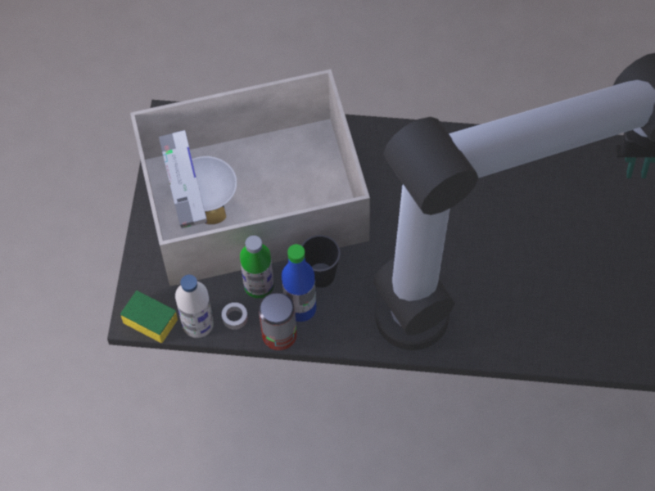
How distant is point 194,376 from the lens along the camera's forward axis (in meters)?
3.673

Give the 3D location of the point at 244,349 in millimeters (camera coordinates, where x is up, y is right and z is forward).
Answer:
(-197, -158, 2955)

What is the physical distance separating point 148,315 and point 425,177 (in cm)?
74.6

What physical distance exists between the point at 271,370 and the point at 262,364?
0.086 feet

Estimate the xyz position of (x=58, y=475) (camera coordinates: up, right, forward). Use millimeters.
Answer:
(-528, -616, 3564)

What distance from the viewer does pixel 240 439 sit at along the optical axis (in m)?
3.597

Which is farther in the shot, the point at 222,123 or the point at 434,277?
the point at 222,123

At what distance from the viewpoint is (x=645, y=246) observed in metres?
3.040

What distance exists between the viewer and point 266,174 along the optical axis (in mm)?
3132

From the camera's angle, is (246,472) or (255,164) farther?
(246,472)

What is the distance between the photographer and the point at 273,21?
4.152m

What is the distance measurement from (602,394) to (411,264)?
1089 mm

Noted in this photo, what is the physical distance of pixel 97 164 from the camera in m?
3.954

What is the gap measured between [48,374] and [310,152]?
3.139 ft

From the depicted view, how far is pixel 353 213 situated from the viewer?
116.07 inches

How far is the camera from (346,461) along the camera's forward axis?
3.565 meters

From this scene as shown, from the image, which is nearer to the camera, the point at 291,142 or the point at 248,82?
the point at 291,142
